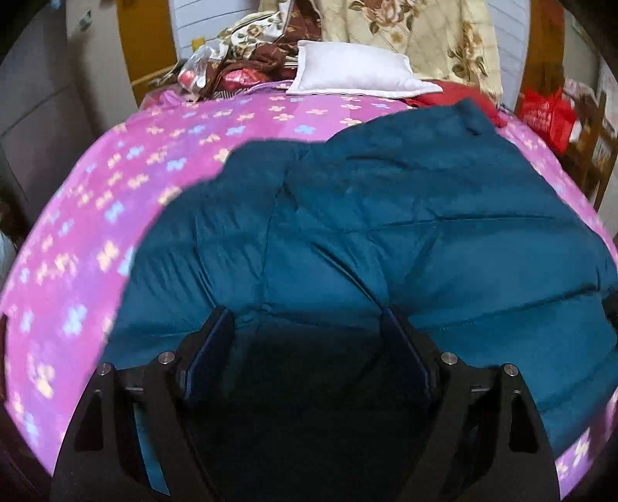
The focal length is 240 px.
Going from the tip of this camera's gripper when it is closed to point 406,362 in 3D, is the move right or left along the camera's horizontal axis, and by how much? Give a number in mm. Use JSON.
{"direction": "right", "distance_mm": 38}

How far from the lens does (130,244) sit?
0.211 metres

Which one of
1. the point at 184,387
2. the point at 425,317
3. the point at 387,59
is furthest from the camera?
the point at 387,59

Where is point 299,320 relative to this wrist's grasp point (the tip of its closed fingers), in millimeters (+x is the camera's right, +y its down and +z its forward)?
(-3, 2, -2)

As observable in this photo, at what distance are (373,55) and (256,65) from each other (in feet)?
1.270

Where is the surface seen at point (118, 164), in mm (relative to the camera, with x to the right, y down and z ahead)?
(-382, -180, 346)

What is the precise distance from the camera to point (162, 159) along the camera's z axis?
1.089ft

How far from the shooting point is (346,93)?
1.686 feet

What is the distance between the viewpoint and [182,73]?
60.7 centimetres

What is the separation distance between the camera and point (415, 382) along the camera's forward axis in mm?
66

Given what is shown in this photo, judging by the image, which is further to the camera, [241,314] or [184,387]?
[241,314]

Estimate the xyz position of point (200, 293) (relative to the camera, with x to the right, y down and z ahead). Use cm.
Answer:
(-6.4, 2.4, 13.2)

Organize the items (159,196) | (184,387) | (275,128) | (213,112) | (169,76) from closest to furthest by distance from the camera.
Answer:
(184,387)
(159,196)
(275,128)
(213,112)
(169,76)

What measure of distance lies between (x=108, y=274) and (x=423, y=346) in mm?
274

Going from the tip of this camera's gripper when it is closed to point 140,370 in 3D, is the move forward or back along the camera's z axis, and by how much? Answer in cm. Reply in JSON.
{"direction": "back", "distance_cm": 6.7}

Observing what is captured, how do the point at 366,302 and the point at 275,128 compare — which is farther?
the point at 275,128

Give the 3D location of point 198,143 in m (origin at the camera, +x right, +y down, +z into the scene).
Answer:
(-0.188, -0.192, 0.353)

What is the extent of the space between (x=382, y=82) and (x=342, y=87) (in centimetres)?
11.5

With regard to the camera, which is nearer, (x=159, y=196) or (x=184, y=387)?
(x=184, y=387)

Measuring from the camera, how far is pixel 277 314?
131 mm

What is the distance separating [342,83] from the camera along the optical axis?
0.516 meters

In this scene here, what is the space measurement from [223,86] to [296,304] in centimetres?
80.8

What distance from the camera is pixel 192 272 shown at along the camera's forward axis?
5.38 inches

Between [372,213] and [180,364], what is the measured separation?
0.418ft

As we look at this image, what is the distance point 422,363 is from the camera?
6.6 centimetres

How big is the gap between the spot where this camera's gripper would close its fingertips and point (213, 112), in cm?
55.0

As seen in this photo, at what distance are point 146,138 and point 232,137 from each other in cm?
24.8
